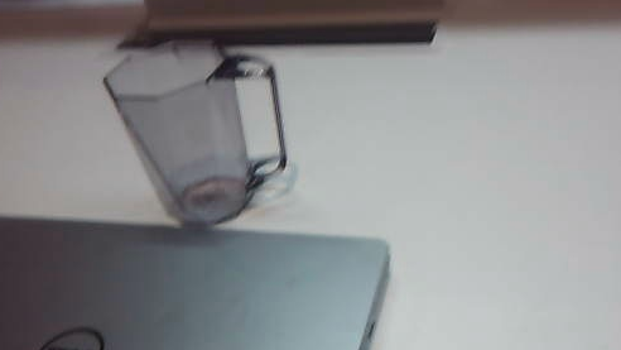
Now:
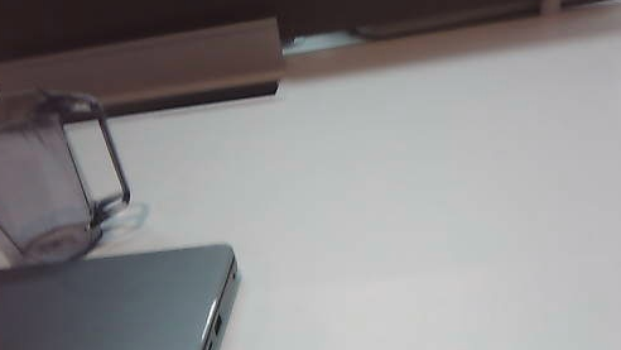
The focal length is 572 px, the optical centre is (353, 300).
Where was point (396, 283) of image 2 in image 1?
[556, 315]
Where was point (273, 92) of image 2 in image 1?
[429, 39]
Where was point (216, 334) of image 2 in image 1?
[368, 341]
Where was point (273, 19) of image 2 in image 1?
out of view
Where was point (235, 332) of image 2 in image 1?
[384, 339]
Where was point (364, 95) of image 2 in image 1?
[532, 58]
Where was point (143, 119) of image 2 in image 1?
[291, 53]
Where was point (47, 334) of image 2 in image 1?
[211, 311]
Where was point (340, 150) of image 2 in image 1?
[501, 130]
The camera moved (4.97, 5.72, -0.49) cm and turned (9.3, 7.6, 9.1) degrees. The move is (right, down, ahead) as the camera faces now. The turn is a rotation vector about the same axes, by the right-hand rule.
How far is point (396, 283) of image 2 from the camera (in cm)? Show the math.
In image 1: (556, 315)
Lens distortion: small
Corrected for the turn = (556, 315) rotated by (-9.3, -7.6, -9.1) degrees = (483, 381)
Disparity in y = 381 - 283 = 98 px
Pixels from centre = 381 - 300 = 81 px
Depth = (focal length * move down - pixels from centre * move ahead) / disparity = (572 * 5.72 - 81 * (-0.49)) / 98 = (3271.84 - (-39.69)) / 98 = 3311.53 / 98 = 33.8 cm
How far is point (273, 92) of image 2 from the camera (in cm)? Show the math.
In image 1: (429, 39)
Lens distortion: small
Corrected for the turn = (429, 39) rotated by (-9.3, -7.6, -9.1) degrees = (318, 143)
Disparity in y = 143 - 92 = 51 px
Pixels from centre = 143 - 300 = -157 px
Depth = (focal length * move down - pixels from centre * move ahead) / disparity = (572 * 5.72 - (-157) * (-0.49)) / 51 = (3271.84 - 76.93) / 51 = 3194.91 / 51 = 62.6 cm
